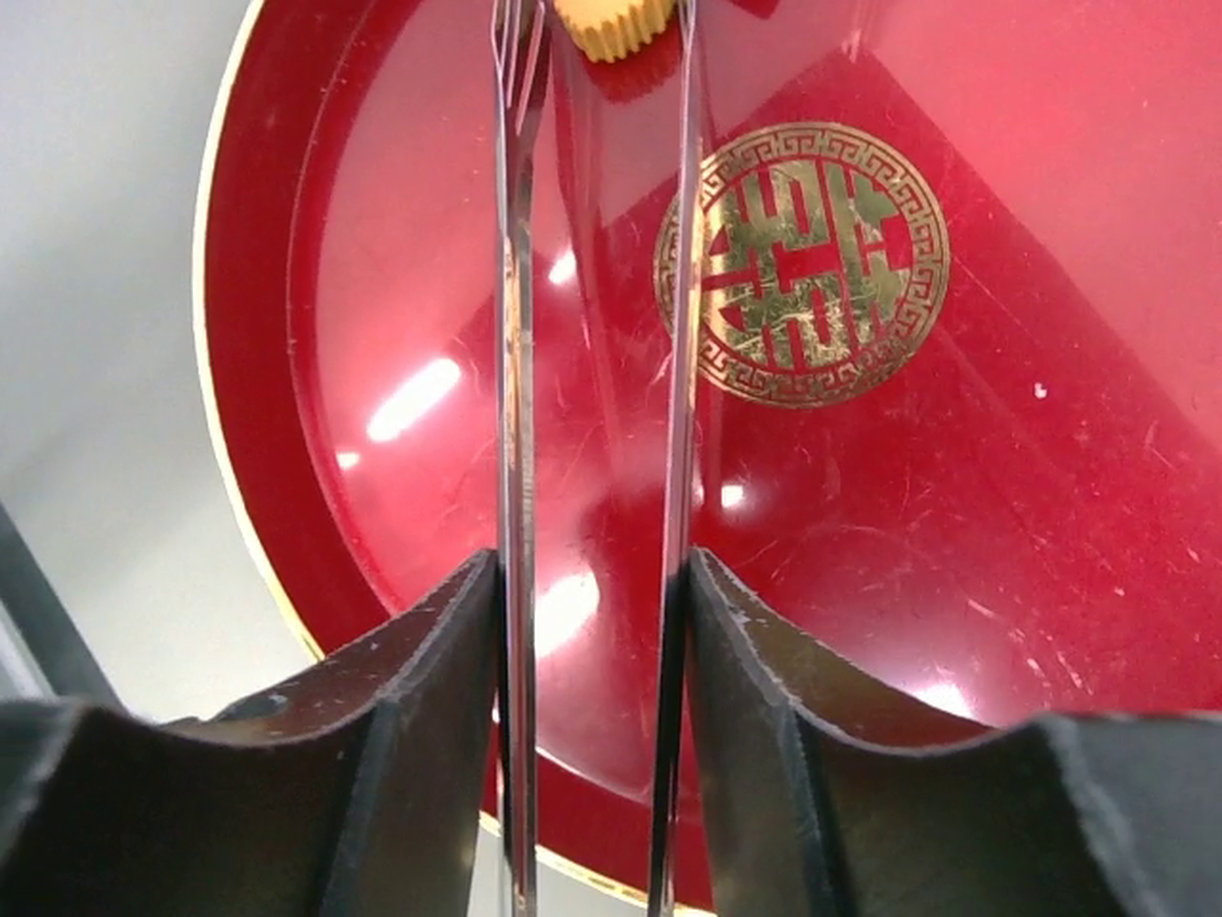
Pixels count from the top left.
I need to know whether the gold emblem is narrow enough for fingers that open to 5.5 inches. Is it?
Yes
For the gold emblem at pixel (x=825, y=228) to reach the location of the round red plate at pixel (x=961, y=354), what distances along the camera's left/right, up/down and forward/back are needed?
Right by 1.2 inches, down by 1.2 inches and back by 0.3 inches
